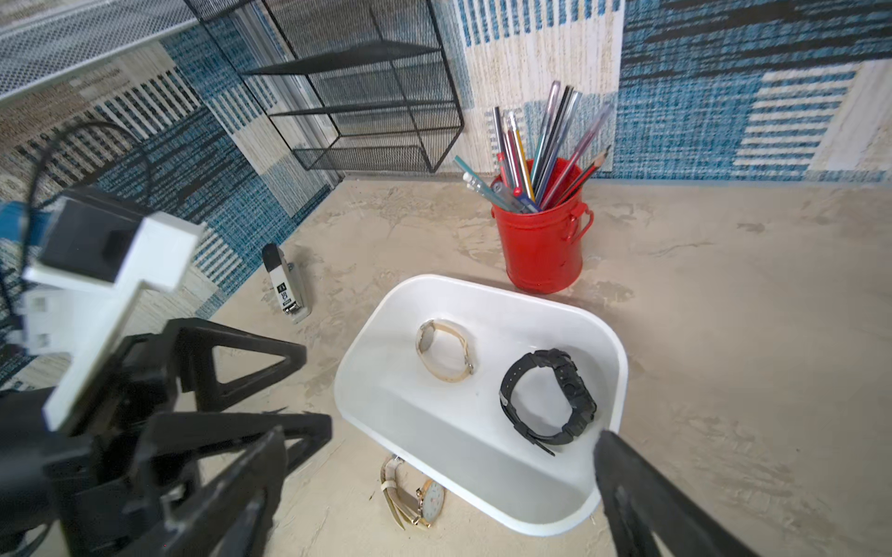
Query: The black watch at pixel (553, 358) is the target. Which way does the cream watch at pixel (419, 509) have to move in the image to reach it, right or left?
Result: Right.
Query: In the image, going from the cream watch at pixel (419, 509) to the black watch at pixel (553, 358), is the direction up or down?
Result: Up.
